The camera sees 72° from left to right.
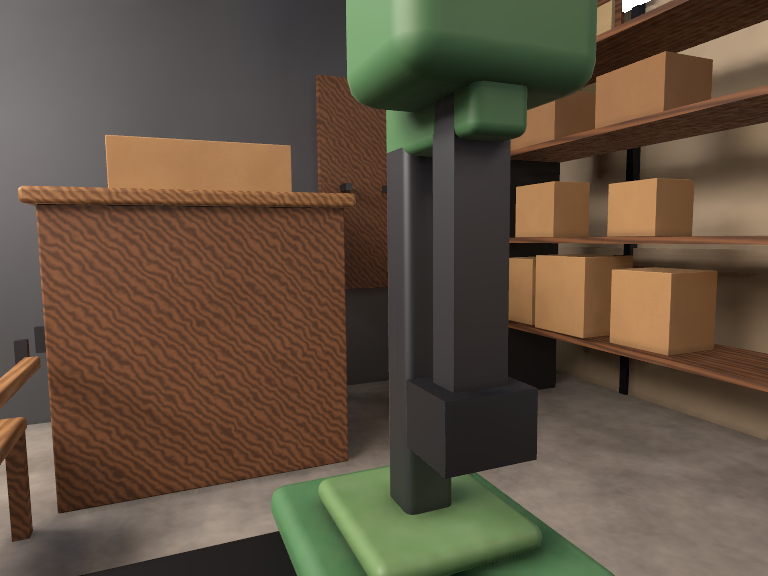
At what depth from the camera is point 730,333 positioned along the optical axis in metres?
3.226

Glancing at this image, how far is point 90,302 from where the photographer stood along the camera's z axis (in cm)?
229.3

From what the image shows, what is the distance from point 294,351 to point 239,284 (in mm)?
436

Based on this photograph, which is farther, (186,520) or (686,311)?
(686,311)

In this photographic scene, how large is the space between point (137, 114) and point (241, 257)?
174.2 centimetres

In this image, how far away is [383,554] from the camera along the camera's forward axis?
52.4 centimetres

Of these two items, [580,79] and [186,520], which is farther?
[186,520]

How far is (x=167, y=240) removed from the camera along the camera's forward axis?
2392 mm

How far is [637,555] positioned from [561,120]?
245.4cm

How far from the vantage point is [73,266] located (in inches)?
88.84

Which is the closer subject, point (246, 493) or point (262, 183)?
point (246, 493)

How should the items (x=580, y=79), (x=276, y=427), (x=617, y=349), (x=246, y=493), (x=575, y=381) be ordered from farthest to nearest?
(x=575, y=381) > (x=617, y=349) > (x=276, y=427) > (x=246, y=493) > (x=580, y=79)

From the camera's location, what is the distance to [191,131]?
3684 millimetres

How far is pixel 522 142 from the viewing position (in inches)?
141.13

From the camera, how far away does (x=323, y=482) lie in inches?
26.99

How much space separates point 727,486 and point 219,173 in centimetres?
293.4

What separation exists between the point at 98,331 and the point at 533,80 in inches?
92.50

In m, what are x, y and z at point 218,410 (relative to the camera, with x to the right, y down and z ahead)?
(-0.798, 0.591, 2.542)

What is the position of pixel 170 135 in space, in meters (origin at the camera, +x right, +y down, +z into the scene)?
(-1.472, -1.051, 3.634)

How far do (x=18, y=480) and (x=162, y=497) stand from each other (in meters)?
0.593

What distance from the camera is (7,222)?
10.875ft

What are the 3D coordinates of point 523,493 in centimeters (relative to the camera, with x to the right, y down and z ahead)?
(65.1, 95.8, 245.9)

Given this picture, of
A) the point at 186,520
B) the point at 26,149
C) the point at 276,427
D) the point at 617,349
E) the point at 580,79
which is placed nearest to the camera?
the point at 580,79
